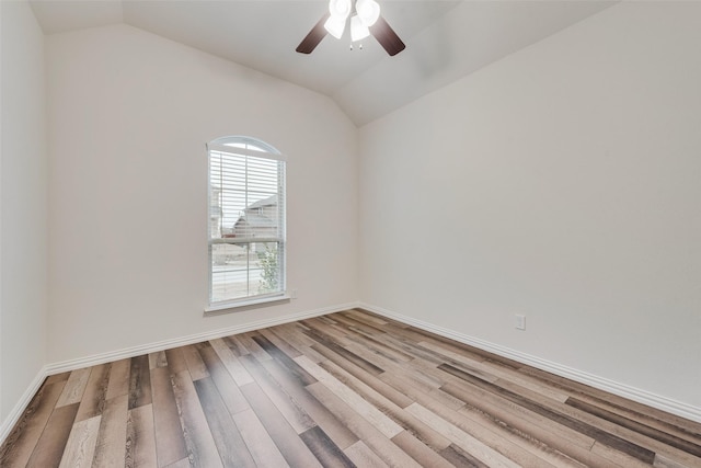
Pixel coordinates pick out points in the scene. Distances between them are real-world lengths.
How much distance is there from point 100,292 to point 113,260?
29 cm

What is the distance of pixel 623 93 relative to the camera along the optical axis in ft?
6.66

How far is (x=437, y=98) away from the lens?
3.24 metres

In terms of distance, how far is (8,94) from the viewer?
1.79m

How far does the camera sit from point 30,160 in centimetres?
208

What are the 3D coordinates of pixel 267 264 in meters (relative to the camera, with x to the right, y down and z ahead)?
(-1.03, 0.38, 3.63)

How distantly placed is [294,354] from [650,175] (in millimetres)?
3064

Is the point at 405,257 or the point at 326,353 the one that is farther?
the point at 405,257

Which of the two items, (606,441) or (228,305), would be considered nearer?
(606,441)

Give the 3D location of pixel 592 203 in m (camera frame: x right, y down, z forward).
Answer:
(1.82, -0.23, 2.18)

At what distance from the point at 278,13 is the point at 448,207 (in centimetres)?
245

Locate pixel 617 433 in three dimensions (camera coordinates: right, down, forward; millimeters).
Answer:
(1538, 1149, 1674)

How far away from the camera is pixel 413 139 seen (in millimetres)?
3545

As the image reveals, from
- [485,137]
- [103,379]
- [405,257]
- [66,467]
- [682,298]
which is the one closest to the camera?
[66,467]

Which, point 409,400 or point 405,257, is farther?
point 405,257

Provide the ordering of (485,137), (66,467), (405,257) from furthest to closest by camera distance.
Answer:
(405,257) → (485,137) → (66,467)

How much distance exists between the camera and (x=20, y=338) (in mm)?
1923

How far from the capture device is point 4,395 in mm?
1692

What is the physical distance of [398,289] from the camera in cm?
378

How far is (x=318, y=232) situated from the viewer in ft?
13.0

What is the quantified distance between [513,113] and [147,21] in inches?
134

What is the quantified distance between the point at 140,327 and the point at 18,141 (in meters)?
1.72

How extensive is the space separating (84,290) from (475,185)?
371cm
